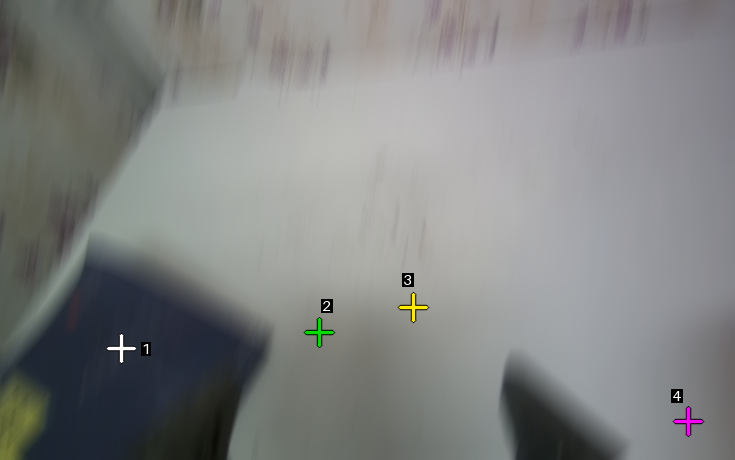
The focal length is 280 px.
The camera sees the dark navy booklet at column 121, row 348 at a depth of 7.0 in.
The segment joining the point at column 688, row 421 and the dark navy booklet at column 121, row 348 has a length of 12.5 in.
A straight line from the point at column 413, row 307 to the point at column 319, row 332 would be 2.5 in long.
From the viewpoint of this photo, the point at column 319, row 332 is 7.0 in away.
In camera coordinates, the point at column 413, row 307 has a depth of 7.1 in.
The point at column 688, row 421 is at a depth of 5.3 in.
